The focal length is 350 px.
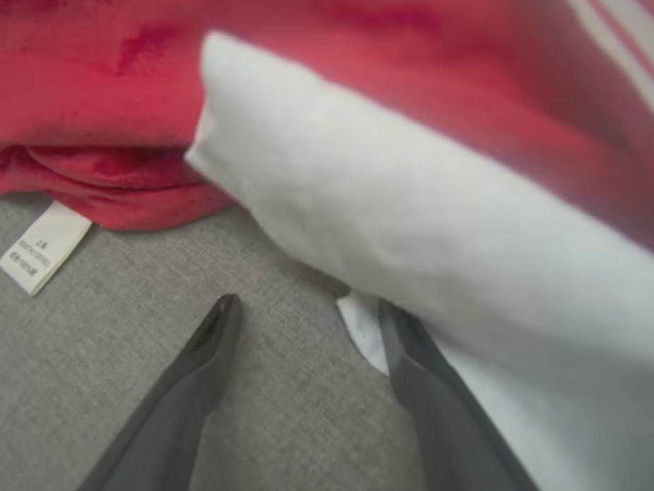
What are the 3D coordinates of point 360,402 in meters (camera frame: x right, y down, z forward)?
(0.008, 0.037, 0.080)

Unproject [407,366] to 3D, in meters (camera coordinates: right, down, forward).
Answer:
(0.018, 0.027, 0.077)

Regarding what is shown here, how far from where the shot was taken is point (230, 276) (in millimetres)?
102

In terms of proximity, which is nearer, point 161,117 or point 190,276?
point 161,117

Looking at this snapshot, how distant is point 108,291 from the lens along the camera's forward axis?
4.08 inches

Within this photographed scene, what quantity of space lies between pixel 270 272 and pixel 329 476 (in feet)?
0.179

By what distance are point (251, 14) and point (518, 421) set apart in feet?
0.374

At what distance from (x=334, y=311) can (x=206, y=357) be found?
35 mm

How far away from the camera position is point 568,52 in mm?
75

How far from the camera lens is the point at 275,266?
0.102m

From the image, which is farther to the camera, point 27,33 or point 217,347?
point 27,33

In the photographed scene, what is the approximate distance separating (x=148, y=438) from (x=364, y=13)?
0.324 ft

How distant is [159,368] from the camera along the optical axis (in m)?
0.089

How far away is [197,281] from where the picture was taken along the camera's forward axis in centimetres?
10.2

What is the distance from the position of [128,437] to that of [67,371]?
2.11 inches

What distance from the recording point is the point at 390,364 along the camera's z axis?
0.083 meters

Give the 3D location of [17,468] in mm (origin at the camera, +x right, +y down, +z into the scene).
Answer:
(-82, 59, 79)

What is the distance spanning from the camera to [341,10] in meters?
0.083

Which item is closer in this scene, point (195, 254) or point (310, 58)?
point (310, 58)

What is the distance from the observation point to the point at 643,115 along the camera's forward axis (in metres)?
0.070
